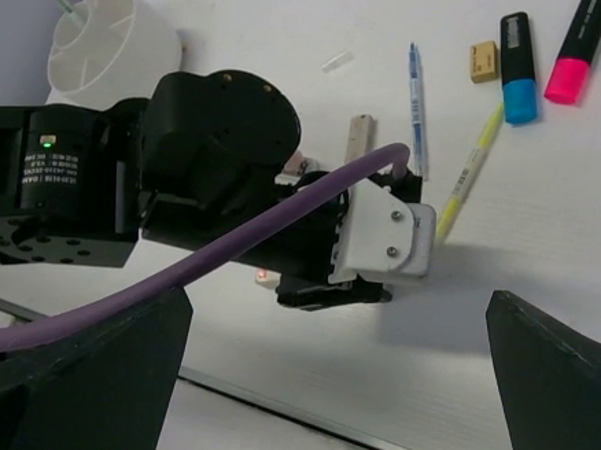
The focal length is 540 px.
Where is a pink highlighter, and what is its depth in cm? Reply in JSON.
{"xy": [571, 69], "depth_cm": 42.1}
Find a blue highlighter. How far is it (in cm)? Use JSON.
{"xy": [516, 48], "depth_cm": 45.0}
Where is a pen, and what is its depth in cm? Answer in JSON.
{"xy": [479, 154], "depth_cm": 44.4}
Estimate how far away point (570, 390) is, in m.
0.092
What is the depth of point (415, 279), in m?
0.287
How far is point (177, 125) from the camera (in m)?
0.244
